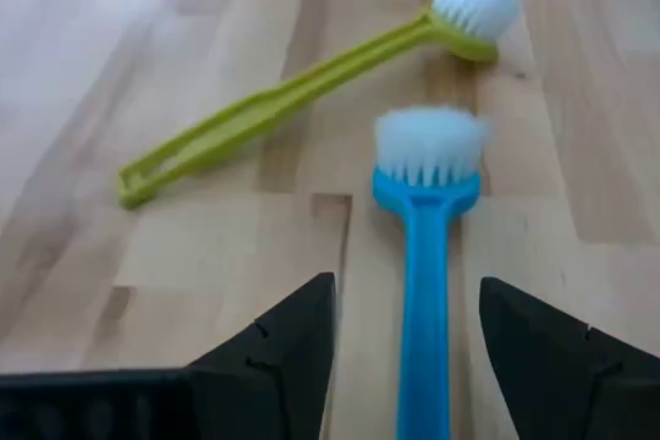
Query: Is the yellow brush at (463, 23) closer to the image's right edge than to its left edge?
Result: Yes
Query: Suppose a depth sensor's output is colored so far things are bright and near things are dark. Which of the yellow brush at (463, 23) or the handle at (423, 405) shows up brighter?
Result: The yellow brush
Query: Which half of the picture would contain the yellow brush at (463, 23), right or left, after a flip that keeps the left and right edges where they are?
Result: Right
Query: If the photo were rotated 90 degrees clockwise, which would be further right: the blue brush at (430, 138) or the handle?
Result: The blue brush
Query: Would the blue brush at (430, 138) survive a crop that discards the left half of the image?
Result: Yes
